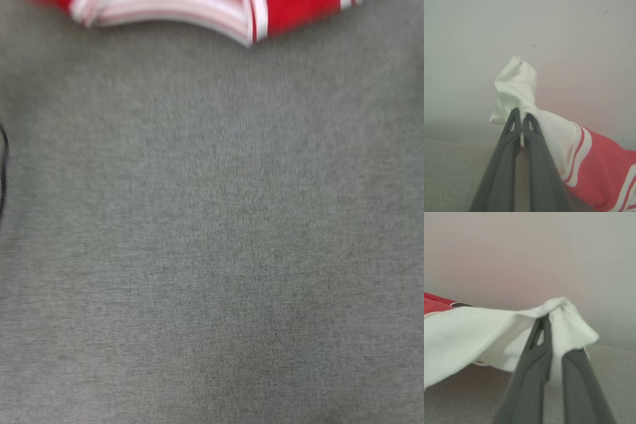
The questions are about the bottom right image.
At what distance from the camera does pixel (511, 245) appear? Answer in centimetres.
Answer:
Roughly 35.8 centimetres from the viewpoint.
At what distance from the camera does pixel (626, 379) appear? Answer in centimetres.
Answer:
Roughly 24.4 centimetres from the viewpoint.
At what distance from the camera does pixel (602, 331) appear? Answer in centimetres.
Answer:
Roughly 43.0 centimetres from the viewpoint.
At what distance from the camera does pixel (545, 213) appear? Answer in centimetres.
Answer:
Roughly 30.6 centimetres from the viewpoint.
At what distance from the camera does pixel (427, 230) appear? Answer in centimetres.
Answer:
Roughly 38.6 centimetres from the viewpoint.
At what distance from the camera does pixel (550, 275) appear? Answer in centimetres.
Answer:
Roughly 37.7 centimetres from the viewpoint.
